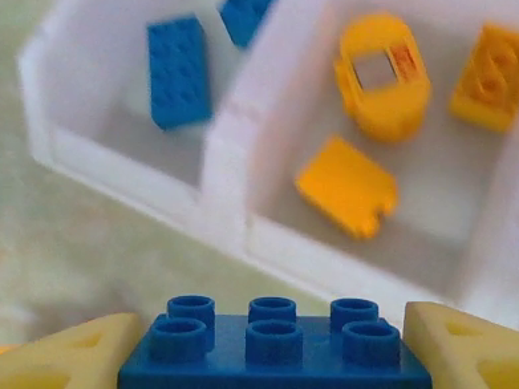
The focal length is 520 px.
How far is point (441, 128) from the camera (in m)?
0.282
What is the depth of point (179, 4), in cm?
34.4
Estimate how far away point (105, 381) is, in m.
0.071
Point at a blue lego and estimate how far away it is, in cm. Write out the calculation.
Pixel: (279, 380)
Edge pixels: (120, 373), (426, 373)
Size in pixels = 426 − 120 = 306 px
Actual size ≈ 4.4 cm
Depth = focal length × actual size ÷ size in pixels = 520 × 4.4 ÷ 306 = 7.5 cm
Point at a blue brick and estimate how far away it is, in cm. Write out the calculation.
Pixel: (179, 84)
Edge pixels: (149, 75), (207, 70)
Size in pixels = √((207 − 149)² + (75 − 70)²) = 58 px
Actual size ≈ 3.4 cm
Depth = focal length × actual size ÷ size in pixels = 520 × 3.4 ÷ 58 = 30.5 cm
